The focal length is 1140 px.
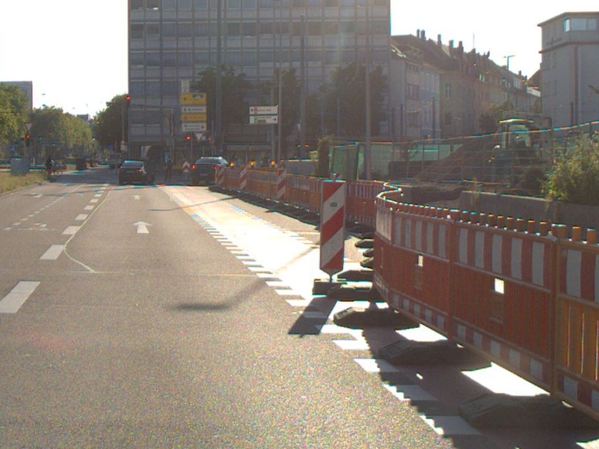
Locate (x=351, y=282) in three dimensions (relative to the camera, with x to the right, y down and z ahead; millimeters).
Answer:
(673, 724, 15219)

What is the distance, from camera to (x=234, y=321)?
11.3 m

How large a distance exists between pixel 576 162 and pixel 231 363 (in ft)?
48.3

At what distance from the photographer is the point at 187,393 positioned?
7.58 meters

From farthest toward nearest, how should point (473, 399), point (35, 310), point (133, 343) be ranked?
1. point (35, 310)
2. point (133, 343)
3. point (473, 399)

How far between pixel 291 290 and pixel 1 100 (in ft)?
172

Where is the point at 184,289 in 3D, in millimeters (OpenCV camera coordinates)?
(-1386, 752, 13865)

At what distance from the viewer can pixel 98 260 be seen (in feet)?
57.2

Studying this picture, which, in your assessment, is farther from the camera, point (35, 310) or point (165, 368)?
point (35, 310)

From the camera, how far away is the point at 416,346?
30.2 feet

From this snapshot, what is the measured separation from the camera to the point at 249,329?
35.3 ft

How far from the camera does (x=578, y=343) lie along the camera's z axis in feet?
22.6

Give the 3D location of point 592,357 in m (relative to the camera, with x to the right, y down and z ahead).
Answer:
(1.62, 0.70, 6.69)

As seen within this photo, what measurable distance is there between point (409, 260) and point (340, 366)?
7.19 ft

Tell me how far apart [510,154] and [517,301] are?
4163 cm

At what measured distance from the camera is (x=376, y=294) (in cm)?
1349

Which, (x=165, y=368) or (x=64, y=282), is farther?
(x=64, y=282)

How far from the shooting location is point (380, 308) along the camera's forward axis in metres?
12.7

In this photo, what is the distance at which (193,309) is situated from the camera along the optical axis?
39.3ft

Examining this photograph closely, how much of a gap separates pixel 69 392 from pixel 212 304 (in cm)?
505

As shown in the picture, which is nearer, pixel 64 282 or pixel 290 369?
pixel 290 369

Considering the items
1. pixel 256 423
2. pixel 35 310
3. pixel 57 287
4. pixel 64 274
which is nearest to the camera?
pixel 256 423

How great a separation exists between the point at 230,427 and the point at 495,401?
5.47 ft
